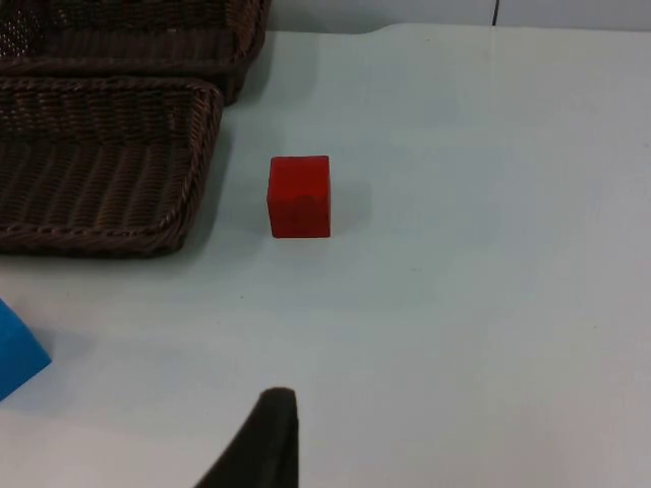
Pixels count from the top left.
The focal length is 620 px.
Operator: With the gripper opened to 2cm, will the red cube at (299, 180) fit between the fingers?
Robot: no
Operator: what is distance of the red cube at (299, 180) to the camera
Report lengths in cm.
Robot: around 49.3cm
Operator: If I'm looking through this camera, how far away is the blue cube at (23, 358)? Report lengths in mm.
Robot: around 429mm
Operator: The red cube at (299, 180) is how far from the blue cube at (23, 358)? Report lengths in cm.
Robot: around 23.7cm
